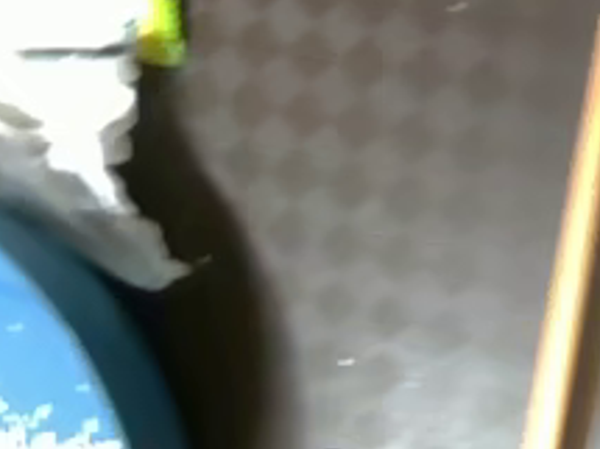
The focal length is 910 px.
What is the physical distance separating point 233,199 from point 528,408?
0.350 ft

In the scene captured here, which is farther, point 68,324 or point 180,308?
point 180,308

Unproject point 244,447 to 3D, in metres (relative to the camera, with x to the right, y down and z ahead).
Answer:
(-0.015, 0.069, 0.293)

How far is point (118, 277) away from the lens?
29.4 cm

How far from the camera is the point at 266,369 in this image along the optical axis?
0.285 metres

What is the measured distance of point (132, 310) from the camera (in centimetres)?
30.5

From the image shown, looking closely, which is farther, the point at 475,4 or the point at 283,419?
the point at 283,419

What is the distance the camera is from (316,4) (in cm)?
25.7

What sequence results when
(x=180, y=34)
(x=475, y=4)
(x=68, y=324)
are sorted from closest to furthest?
(x=475, y=4) → (x=68, y=324) → (x=180, y=34)

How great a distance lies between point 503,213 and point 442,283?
2.7 cm

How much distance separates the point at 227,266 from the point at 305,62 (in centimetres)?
6.7

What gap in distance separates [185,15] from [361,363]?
0.115 metres

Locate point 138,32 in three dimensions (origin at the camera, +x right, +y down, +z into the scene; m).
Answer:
(-0.044, -0.055, 0.273)

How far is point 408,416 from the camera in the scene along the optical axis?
0.865ft

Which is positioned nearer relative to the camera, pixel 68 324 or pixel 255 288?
pixel 68 324

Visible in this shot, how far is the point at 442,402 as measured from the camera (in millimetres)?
258

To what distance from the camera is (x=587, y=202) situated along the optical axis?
0.227 m

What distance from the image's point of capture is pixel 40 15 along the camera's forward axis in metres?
0.277

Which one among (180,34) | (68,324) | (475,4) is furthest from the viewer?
(180,34)

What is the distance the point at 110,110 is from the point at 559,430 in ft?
0.510

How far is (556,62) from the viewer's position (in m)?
0.225

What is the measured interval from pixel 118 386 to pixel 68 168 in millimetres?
65

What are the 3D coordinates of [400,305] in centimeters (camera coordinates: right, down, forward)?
(2.9, 2.3, 26.0)
